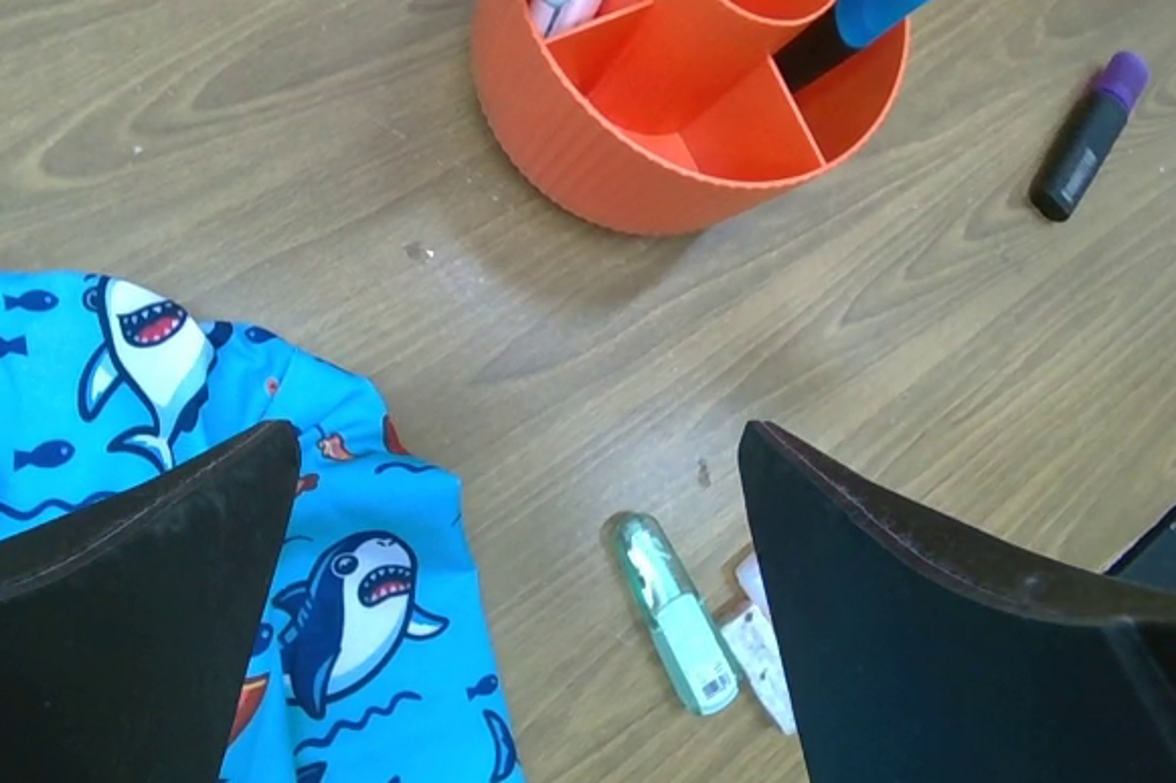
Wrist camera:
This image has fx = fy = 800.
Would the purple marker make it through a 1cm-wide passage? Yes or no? No.
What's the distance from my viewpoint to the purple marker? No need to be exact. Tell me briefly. Roughly 42cm.
